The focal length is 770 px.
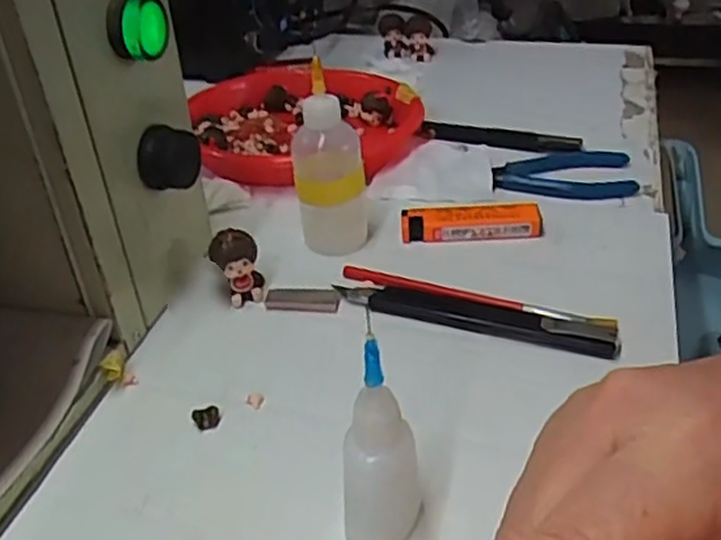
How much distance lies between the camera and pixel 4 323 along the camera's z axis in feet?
1.196

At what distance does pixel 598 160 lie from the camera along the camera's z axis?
511 mm

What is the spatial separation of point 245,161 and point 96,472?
232 mm

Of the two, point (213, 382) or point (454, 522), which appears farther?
point (213, 382)

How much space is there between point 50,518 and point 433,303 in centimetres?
19.7

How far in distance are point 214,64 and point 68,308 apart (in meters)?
0.359

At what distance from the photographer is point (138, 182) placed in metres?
0.367

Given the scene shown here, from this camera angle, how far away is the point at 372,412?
253 mm

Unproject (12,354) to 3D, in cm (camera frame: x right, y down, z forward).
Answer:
(-15.9, 3.9, 35.1)

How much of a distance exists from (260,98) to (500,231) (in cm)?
25.5

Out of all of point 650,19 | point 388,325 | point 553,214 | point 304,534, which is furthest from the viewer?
point 650,19

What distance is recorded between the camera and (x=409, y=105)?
0.558 metres

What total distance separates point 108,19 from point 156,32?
0.021 m

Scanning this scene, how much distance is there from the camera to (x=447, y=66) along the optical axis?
0.677 m

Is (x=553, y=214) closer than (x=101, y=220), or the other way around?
(x=101, y=220)

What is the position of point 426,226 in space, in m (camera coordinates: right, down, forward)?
(0.038, -0.025, 0.440)

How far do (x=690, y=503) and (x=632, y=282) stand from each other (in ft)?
0.912

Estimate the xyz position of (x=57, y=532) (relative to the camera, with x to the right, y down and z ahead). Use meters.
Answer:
(-0.117, 0.101, 0.295)

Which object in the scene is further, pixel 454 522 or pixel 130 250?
pixel 130 250

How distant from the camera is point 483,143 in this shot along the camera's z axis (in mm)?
551

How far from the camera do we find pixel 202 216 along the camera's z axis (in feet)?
1.419

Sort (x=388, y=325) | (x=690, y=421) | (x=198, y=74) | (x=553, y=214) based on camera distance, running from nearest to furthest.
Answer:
(x=690, y=421)
(x=388, y=325)
(x=553, y=214)
(x=198, y=74)

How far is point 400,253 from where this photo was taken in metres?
0.438
